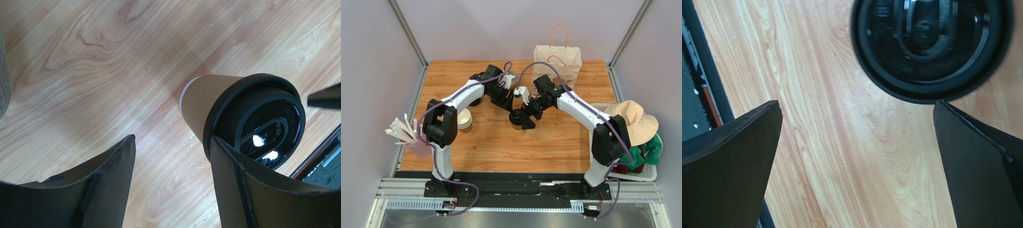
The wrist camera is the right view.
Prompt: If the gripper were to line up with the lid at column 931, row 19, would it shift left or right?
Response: Right

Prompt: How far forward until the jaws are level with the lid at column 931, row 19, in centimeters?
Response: 3.1 cm

